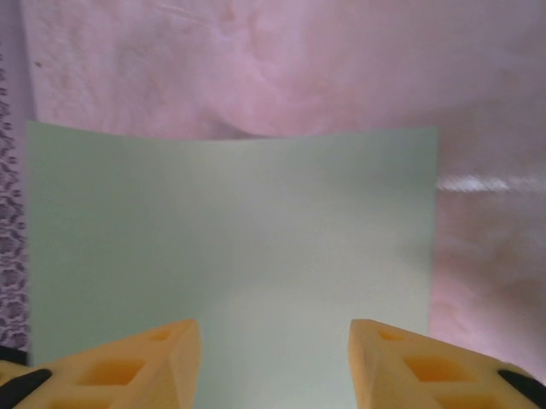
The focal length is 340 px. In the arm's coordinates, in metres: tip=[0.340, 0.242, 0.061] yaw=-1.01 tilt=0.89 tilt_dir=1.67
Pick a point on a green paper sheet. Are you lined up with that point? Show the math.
Green paper sheet: pixel (274, 242)
Going straight down, the gripper lands at: (371, 292)
Error right in the image ≈ -0.053 m
Error up in the image ≈ 0.011 m
Image right, in the arm's axes = (cos(yaw), sin(yaw)) = (cos(-1.01), sin(-1.01)) = (0.532, -0.847)
Image up, in the arm's axes = (-sin(yaw), cos(yaw)) = (0.847, 0.532)
Move = error right · image right + error up · image up = -0.053 · (0.532, -0.847) + 0.011 · (0.847, 0.532) = (-0.019, 0.051) m
Target = tip + move = (0.340, 0.242) + (-0.019, 0.051) = (0.321, 0.293) m
Distance to move = √((-0.019)² + 0.051²) = 0.054 m
Lined up (within 0.02 m)? 0.054 ≥ 0.02, so no
